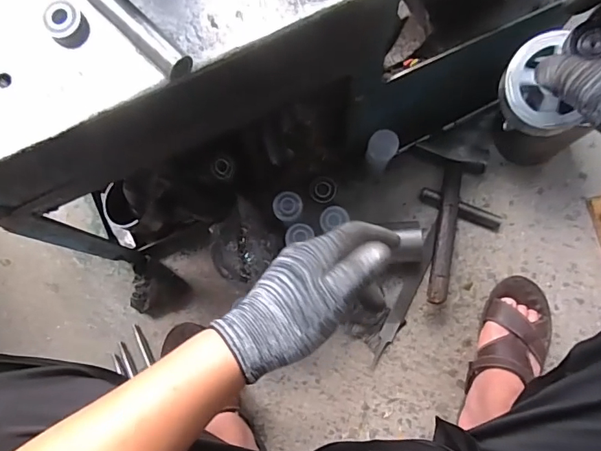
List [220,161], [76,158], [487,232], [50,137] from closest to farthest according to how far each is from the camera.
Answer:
[50,137]
[76,158]
[220,161]
[487,232]

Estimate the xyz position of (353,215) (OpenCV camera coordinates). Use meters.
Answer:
(0.092, -0.011, 0.804)

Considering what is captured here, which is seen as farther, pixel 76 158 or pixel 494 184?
pixel 494 184

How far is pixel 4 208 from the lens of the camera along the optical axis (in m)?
0.455

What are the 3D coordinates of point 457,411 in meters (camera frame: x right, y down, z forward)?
(0.263, 0.316, 0.742)

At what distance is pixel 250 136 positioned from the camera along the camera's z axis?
733 mm

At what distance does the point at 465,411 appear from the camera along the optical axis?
2.275 feet

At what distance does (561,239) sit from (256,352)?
2.201ft

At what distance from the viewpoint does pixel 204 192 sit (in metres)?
0.738

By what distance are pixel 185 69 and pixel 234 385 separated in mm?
254

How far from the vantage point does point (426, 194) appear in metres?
0.793

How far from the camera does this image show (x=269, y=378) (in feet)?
2.495

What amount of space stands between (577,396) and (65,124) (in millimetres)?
489

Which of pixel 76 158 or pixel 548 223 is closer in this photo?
pixel 76 158

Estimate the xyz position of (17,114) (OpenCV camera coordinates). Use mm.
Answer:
(-239, -90, 394)

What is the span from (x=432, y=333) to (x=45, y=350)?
0.679m

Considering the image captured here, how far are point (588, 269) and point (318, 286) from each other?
66.5 cm

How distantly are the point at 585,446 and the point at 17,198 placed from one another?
559 mm

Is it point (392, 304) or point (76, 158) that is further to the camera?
point (392, 304)

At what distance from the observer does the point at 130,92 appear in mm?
402

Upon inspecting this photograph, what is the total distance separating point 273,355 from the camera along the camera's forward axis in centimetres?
31.4

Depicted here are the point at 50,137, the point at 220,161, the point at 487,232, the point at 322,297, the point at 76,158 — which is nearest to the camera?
the point at 322,297

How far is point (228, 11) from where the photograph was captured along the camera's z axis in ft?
1.333
